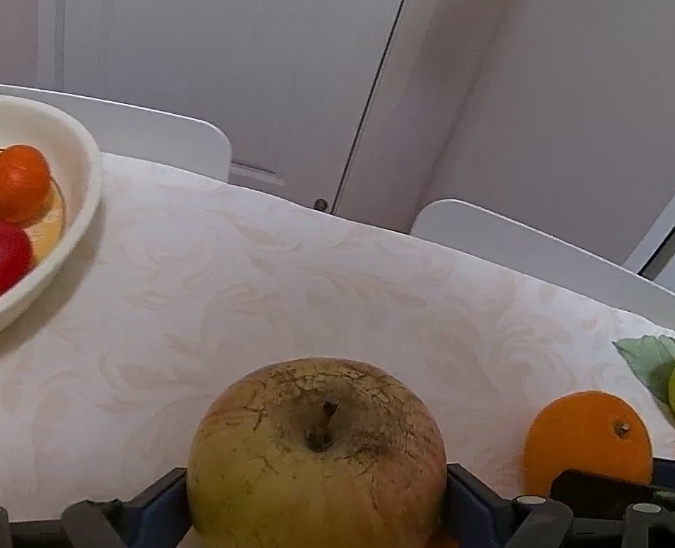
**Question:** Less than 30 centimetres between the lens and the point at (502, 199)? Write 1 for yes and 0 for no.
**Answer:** 0

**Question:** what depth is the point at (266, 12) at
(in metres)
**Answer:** Roughly 1.00 metres.

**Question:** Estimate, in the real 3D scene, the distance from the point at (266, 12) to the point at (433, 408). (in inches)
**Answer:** My estimate is 40 inches.

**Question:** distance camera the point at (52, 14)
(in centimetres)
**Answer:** Somewhere near 100 centimetres.

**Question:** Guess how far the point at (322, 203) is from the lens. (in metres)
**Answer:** 1.31 metres.

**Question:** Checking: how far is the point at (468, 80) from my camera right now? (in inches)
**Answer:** It's about 41 inches away.

